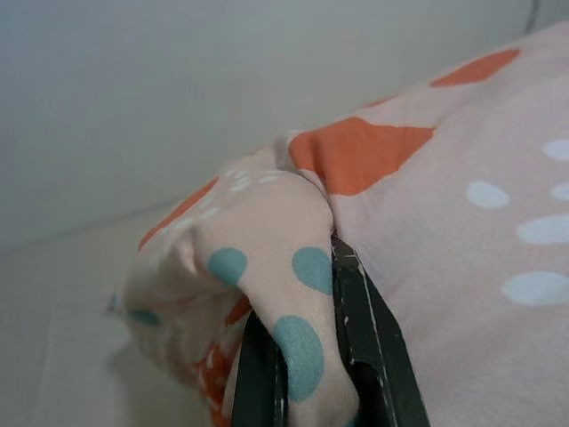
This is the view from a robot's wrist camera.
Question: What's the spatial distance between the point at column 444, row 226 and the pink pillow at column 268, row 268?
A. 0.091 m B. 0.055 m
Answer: B. 0.055 m

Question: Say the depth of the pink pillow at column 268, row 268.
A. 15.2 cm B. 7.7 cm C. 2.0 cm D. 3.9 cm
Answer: B. 7.7 cm

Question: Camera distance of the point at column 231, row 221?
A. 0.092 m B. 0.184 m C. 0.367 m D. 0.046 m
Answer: A. 0.092 m

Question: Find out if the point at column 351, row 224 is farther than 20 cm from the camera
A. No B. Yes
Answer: A. No

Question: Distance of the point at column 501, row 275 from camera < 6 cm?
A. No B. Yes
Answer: A. No

